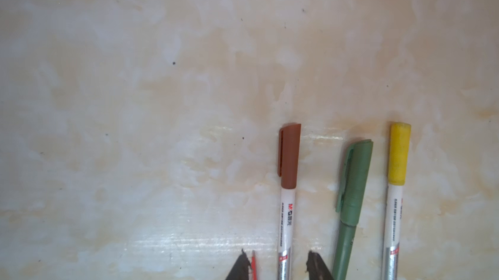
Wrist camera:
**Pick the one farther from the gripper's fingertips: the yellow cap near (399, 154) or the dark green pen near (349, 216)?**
yellow cap

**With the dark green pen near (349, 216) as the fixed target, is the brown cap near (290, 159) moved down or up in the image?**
down

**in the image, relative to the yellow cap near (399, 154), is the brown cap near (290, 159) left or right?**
left

